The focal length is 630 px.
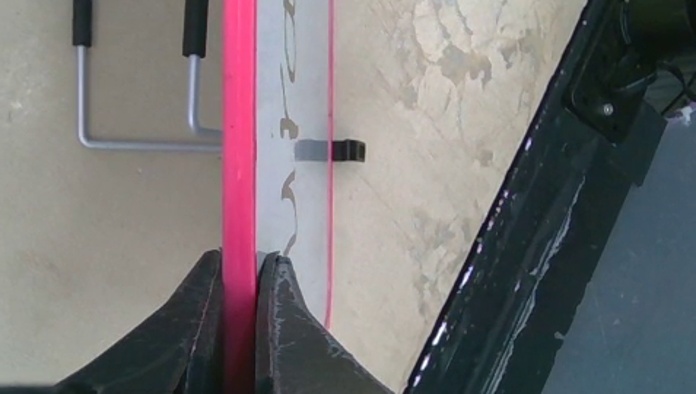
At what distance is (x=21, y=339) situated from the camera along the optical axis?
0.325 metres

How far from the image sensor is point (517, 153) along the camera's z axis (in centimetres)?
49.8

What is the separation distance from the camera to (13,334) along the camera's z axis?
0.323 meters

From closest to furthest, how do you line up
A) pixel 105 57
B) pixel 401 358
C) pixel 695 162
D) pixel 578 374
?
pixel 105 57, pixel 401 358, pixel 578 374, pixel 695 162

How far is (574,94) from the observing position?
509mm

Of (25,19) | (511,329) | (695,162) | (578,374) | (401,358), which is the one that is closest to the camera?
(25,19)

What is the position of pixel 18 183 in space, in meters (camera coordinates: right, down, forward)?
(-0.177, -0.007, 0.319)

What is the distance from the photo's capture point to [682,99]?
0.568 m

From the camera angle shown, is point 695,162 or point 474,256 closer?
point 474,256

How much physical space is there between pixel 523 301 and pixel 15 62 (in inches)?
15.42

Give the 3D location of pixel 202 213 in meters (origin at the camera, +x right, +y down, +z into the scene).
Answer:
(-0.089, 0.010, 0.371)

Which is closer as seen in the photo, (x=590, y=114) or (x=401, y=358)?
(x=401, y=358)

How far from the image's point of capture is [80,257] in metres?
0.338

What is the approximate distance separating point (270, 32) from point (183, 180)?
25.0 centimetres

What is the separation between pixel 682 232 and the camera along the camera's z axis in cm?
58.8

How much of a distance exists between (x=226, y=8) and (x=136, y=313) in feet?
0.930

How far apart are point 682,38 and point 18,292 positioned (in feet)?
1.582

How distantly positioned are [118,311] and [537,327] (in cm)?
32.0

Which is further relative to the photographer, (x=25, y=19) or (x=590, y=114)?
(x=590, y=114)

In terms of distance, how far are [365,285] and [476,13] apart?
0.214 meters

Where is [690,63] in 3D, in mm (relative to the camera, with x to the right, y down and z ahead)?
(262, -104, 506)

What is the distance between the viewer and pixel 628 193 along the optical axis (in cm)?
55.0

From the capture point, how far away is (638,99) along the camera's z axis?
0.548 meters
